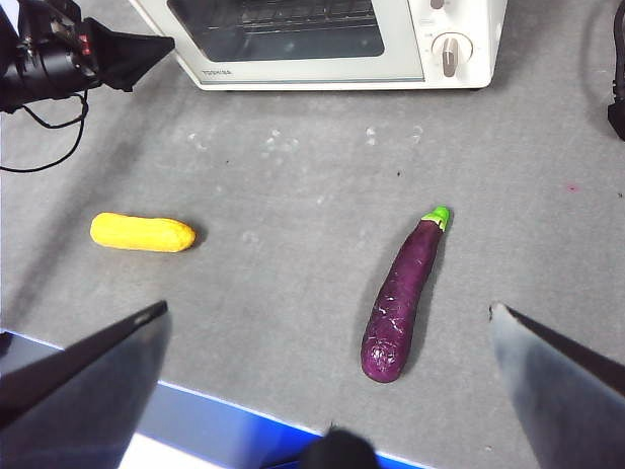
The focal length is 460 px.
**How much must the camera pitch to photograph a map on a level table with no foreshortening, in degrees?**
34 degrees

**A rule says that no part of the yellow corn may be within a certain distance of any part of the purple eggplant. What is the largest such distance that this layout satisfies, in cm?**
22.3 centimeters

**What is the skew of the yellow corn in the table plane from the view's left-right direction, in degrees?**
15 degrees

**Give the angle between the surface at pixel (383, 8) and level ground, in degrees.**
86 degrees

